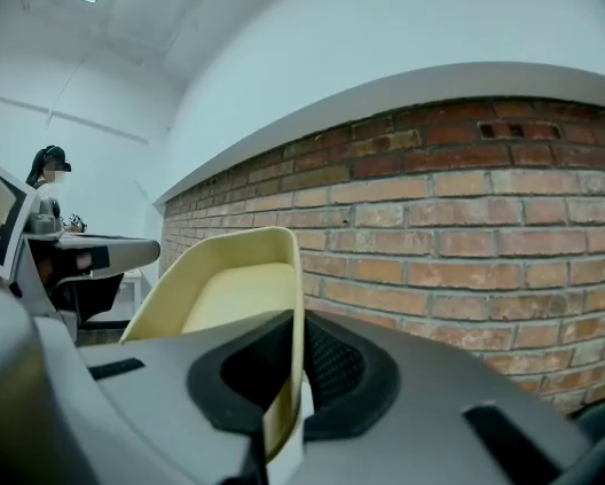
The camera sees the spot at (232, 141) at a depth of 18.6 in.
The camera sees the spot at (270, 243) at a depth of 6.5 in.
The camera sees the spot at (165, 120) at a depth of 58.0 in.
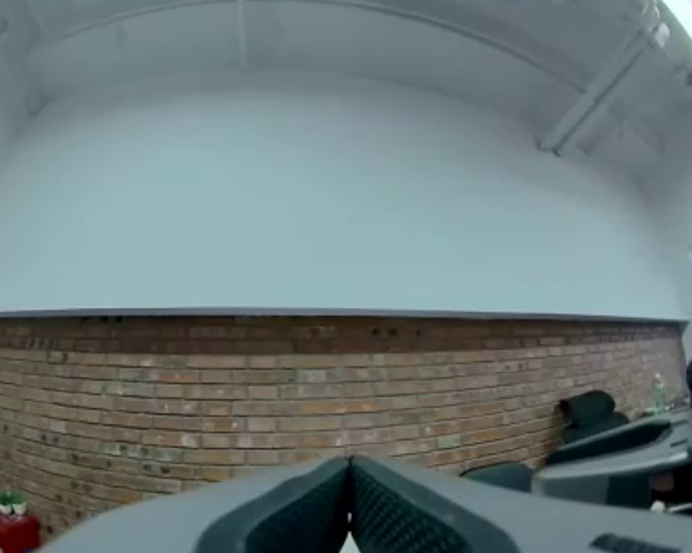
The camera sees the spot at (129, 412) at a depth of 30.8 in.
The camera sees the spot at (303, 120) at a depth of 53.0 in.
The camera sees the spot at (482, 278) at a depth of 43.5 in.
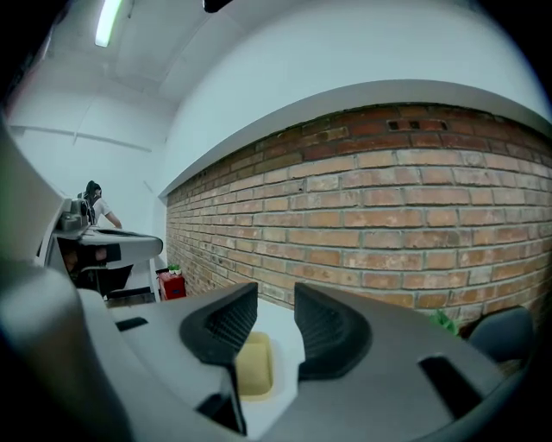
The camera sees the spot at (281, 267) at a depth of 18.4 in.
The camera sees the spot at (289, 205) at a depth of 18.3 in.
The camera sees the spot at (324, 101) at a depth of 11.5 in.
